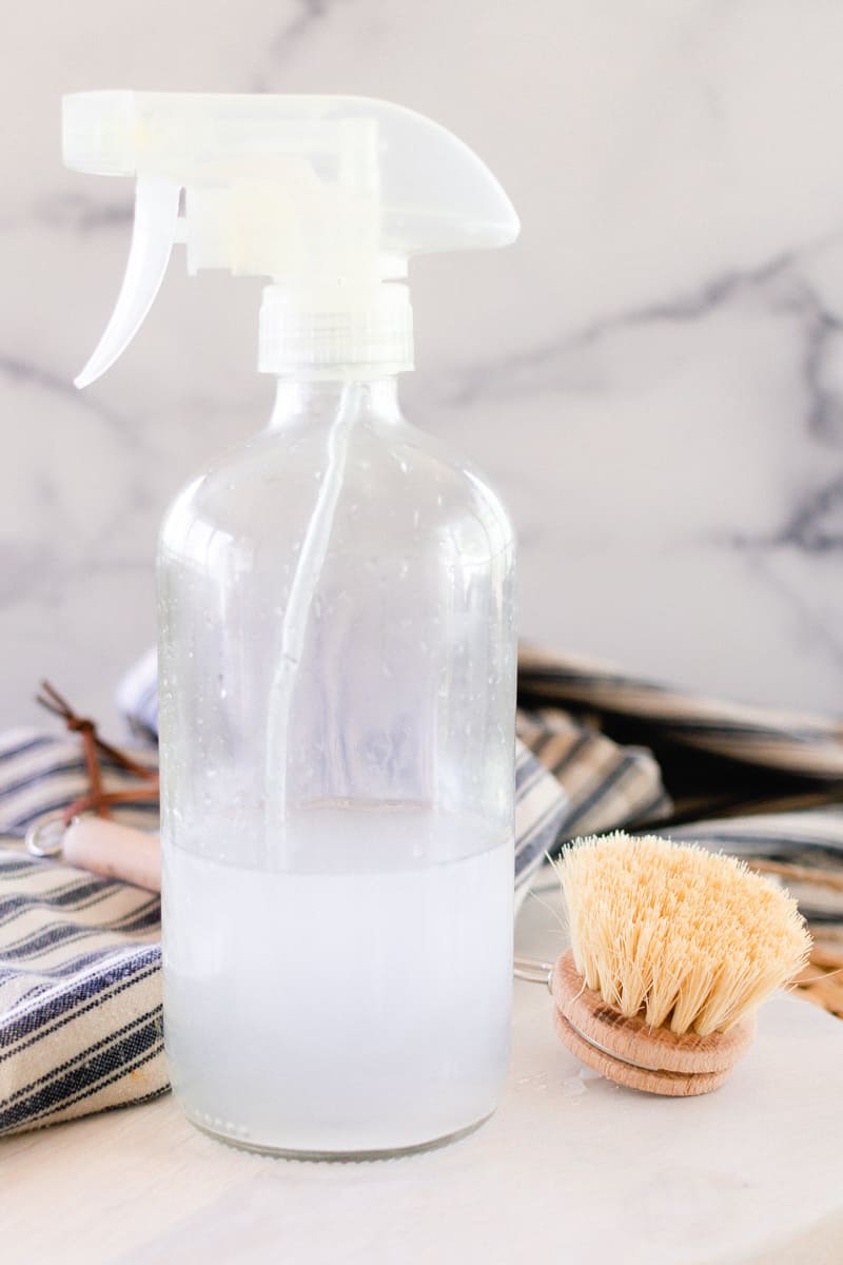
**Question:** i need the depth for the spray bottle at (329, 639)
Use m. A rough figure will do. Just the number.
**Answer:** 0.52

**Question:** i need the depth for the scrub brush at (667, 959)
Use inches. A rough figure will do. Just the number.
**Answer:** 20

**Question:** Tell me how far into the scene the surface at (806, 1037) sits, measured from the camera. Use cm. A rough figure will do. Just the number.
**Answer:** 55

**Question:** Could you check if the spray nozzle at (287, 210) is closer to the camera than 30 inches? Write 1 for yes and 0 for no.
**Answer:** 1

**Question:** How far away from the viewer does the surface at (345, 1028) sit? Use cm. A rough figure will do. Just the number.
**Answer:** 49

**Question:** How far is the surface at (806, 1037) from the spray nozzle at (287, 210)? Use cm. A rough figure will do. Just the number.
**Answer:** 23

